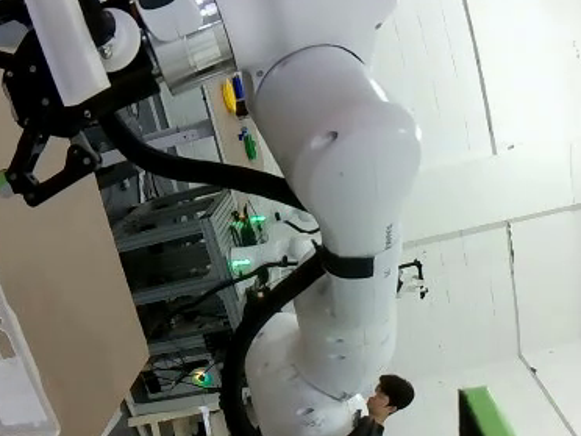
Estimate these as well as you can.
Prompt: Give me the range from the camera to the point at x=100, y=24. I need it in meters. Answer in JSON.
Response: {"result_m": 0.30}

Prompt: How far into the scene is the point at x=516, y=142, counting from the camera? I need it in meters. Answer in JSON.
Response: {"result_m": 3.77}

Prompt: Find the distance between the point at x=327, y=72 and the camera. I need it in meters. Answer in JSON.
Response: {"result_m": 0.37}

